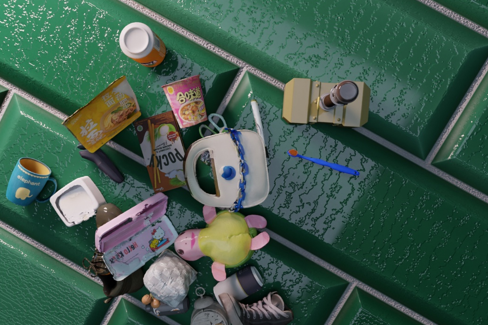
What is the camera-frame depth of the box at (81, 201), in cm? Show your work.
Edge pixels: (58, 215), (97, 187)
Real span across the line of sight ≈ 12.1 cm
Span in the image = √((97 − 58)² + (215 − 187)²) = 48 px
Focal length ≈ 430 px
Distance = focal length × real span ÷ span in the image = 430 × 12.1 ÷ 48 = 108.4 cm
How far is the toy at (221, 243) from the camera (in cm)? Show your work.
Edge pixels: (264, 218), (214, 278)
Real span across the line of sight ≈ 19.2 cm
Span in the image = √((264 − 214)² + (278 − 218)²) = 78 px
Distance = focal length × real span ÷ span in the image = 430 × 19.2 ÷ 78 = 105.8 cm
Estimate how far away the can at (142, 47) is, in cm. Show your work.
Edge pixels: (124, 27), (160, 63)
Real span across the line of sight ≈ 11.9 cm
Span in the image = √((160 − 124)² + (63 − 27)²) = 51 px
Distance = focal length × real span ÷ span in the image = 430 × 11.9 ÷ 51 = 100.3 cm
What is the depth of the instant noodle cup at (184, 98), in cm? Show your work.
Edge pixels: (180, 79), (193, 125)
Real span across the line of sight ≈ 11.6 cm
Span in the image = √((193 − 180)² + (125 − 79)²) = 48 px
Distance = focal length × real span ÷ span in the image = 430 × 11.6 ÷ 48 = 103.9 cm
